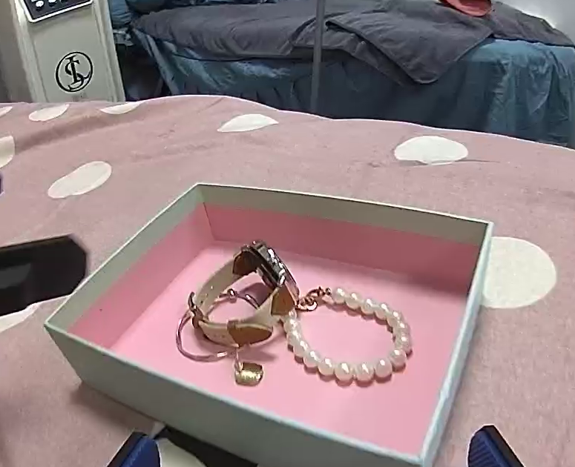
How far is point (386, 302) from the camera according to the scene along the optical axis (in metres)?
0.26

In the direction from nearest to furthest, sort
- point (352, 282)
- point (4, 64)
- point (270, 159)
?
point (352, 282) < point (270, 159) < point (4, 64)

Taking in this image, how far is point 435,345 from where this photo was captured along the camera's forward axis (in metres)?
0.23

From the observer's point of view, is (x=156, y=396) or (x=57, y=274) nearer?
(x=57, y=274)

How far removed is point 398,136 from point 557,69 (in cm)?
69.8

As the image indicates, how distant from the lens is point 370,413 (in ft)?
0.65

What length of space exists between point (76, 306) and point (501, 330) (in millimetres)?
237

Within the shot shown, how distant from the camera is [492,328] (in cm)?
22.9

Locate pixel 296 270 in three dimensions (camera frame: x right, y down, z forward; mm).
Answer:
(6, 24, 296)

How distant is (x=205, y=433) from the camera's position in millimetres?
190

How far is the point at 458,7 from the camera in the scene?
803 millimetres

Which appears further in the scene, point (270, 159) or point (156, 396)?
point (270, 159)

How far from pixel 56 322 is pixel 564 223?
34.1 centimetres

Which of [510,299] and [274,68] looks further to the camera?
[274,68]

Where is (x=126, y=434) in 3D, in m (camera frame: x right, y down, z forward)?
(-0.085, 0.100, 0.207)

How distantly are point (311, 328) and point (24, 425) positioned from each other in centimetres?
17.6

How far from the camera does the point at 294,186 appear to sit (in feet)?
1.26

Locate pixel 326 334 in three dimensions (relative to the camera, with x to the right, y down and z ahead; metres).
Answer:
(0.022, 0.056, 0.246)

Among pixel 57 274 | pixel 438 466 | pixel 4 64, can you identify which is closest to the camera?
pixel 57 274

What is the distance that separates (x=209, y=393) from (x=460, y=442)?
0.11 meters

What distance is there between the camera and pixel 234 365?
9.26 inches

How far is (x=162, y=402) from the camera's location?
19.0cm

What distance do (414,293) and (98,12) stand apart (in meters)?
1.50
